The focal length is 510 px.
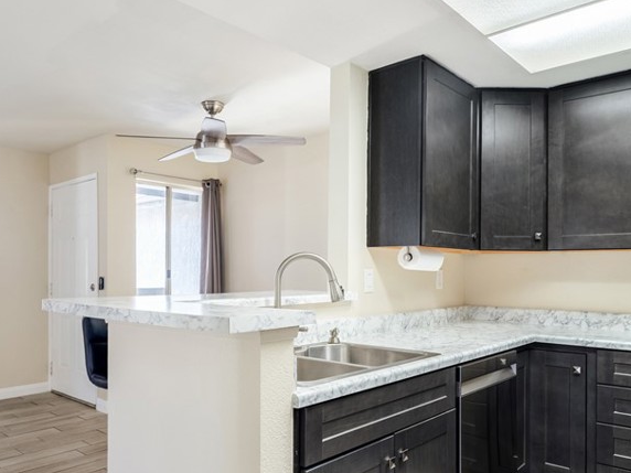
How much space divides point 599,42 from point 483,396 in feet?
6.08

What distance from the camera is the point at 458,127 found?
10.00 feet

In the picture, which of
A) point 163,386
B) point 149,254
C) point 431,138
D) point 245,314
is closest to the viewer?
point 245,314

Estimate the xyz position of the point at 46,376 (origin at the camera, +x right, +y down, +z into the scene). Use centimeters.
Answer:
(-289, 151, 519)

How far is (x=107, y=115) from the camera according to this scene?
13.3 ft

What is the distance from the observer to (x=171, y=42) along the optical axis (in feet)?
9.18

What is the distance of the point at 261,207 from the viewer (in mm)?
5356

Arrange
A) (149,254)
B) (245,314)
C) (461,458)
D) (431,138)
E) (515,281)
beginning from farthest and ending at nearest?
(149,254), (515,281), (431,138), (461,458), (245,314)

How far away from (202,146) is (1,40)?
4.16 ft

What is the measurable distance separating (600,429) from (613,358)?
14.4 inches

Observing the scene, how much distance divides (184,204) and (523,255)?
3476mm

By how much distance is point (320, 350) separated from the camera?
94.3 inches

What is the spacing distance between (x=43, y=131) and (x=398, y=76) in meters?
3.39

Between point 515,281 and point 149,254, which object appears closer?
point 515,281

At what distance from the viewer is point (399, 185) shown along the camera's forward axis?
2.76m

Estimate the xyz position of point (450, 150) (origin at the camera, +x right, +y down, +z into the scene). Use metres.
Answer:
(0.75, -0.48, 2.95)

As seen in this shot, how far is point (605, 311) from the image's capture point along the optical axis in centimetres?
328

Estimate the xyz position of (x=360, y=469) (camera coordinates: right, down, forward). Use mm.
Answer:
(137, 737, 1583)

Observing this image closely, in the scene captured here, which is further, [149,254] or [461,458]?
[149,254]

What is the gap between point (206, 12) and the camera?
2.22m

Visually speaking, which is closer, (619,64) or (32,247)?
(619,64)

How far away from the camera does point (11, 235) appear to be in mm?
5002

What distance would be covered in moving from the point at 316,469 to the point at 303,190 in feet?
12.4
